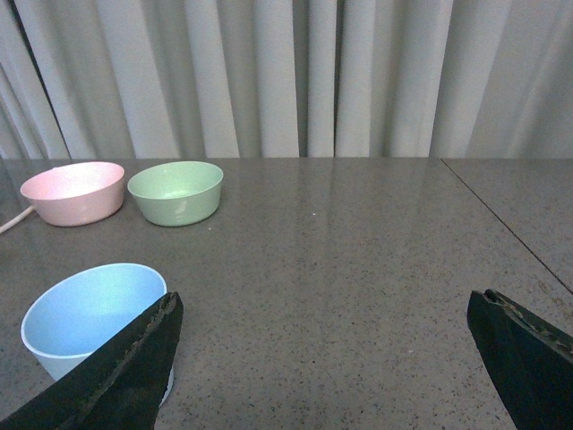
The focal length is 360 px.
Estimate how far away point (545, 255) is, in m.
0.383
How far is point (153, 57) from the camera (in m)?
0.571
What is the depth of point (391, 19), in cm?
54.9
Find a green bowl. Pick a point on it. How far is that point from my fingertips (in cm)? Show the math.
Where the fingertips would meet: pixel (315, 299), depth: about 10.0 cm
Green bowl: pixel (192, 201), depth: about 41.9 cm
Ahead = object depth - fingertip depth = 41.9 - 10.0 = 31.9 cm
Right of the fingertips: about -12.0 cm
Down from the fingertips: about -4.4 cm
Distance = sqrt(ahead^2 + right^2 + down^2) = sqrt(31.9^2 + (-12.0)^2 + (-4.4)^2) = 34.4 cm
